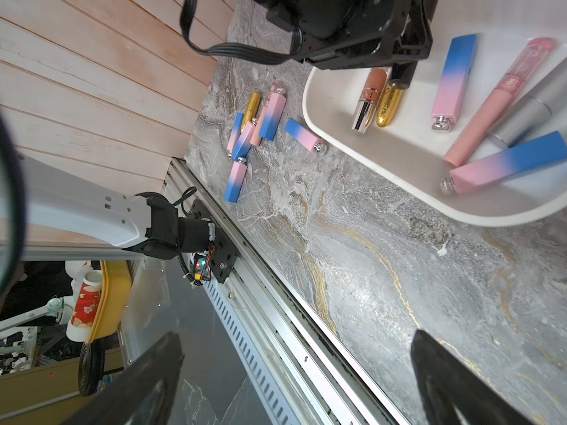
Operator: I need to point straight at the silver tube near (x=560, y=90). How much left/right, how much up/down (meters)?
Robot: right 0.187, up 0.083
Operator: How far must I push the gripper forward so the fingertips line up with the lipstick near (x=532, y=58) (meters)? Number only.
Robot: 0.157
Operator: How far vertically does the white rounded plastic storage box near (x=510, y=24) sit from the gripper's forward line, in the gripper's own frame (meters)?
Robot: up 0.131
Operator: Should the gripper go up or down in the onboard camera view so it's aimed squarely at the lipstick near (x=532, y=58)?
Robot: up
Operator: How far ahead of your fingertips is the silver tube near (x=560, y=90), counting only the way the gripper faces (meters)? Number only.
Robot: 0.128
